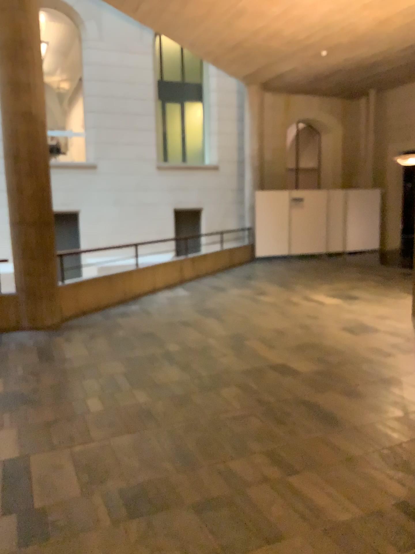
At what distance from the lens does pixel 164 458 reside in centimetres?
290

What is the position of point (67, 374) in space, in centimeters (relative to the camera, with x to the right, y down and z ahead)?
(-132, 92, 436)

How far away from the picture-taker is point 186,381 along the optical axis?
4.16 meters

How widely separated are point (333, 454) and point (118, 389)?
6.23 ft

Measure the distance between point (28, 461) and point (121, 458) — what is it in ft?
1.90

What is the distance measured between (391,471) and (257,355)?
85.8 inches

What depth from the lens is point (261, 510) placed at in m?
2.38

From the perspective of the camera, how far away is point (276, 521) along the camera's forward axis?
2.30 m

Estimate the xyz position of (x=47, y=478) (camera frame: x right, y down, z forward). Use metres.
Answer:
(-0.93, 1.18, 2.72)

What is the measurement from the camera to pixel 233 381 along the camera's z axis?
4129mm

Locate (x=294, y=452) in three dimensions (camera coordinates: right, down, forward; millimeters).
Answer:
(536, 1106, 2926)

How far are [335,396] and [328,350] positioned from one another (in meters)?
1.11

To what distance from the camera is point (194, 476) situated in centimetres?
270

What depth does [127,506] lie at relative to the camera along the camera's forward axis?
244cm

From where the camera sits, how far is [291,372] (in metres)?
4.29

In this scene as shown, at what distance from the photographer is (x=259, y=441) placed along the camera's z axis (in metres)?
3.08
